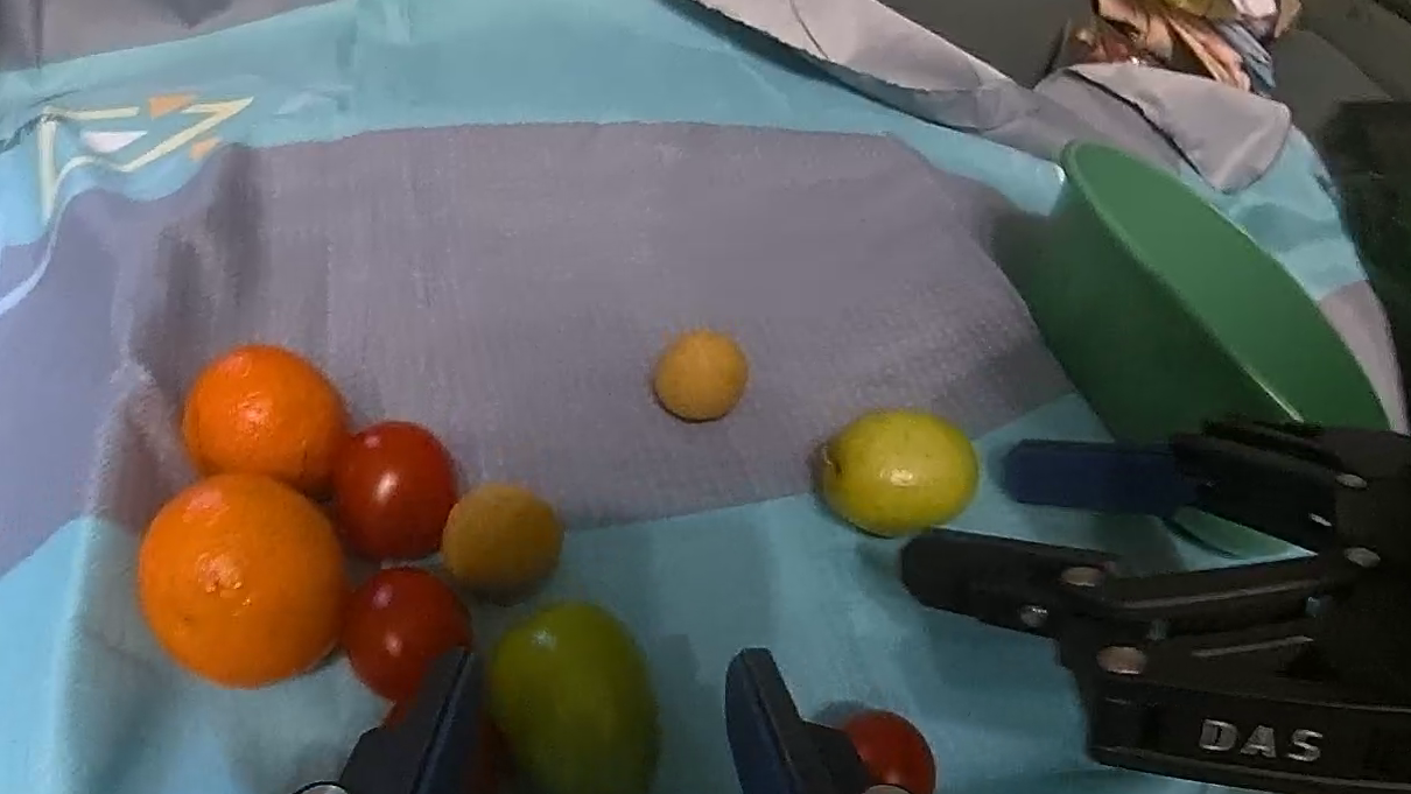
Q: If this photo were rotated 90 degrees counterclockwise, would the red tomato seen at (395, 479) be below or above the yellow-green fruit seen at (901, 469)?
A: below
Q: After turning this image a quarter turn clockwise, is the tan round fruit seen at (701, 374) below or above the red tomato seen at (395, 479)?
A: below
